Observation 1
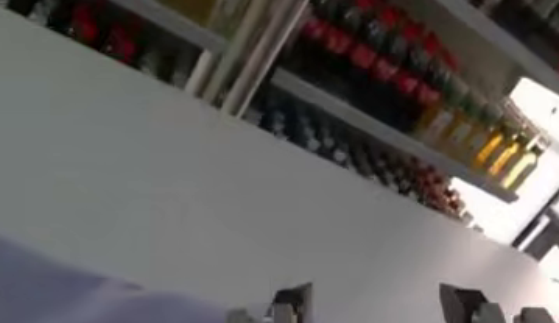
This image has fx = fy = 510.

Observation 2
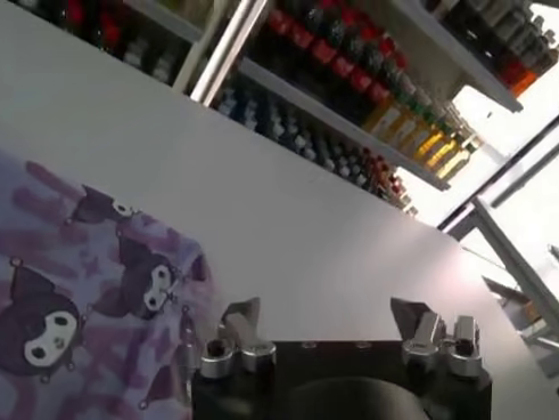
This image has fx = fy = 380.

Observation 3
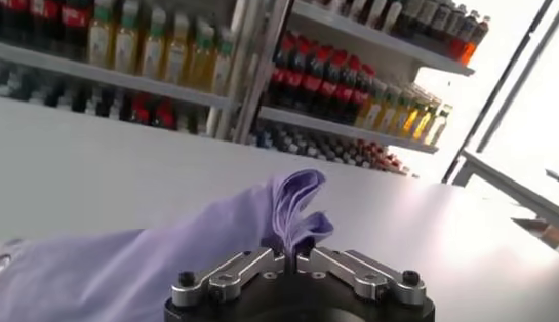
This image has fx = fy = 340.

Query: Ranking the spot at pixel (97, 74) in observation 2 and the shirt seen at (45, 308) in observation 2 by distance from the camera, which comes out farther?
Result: spot at pixel (97, 74) in observation 2
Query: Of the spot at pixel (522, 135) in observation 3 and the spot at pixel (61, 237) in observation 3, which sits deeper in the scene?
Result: spot at pixel (522, 135) in observation 3
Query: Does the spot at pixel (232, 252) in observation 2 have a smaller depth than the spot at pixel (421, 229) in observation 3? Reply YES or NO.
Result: YES.
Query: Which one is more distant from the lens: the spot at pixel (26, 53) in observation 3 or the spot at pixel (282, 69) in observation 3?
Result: spot at pixel (282, 69) in observation 3
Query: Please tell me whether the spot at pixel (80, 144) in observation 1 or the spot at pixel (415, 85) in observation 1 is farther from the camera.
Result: spot at pixel (415, 85) in observation 1
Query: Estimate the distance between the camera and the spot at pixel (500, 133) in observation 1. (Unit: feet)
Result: 4.5
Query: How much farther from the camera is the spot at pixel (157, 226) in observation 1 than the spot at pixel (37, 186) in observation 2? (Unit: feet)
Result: 0.5
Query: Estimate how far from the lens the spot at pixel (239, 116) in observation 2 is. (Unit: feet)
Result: 3.7
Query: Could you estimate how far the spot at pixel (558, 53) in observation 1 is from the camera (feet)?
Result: 4.4
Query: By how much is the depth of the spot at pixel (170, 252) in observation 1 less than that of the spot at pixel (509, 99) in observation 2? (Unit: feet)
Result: 2.5
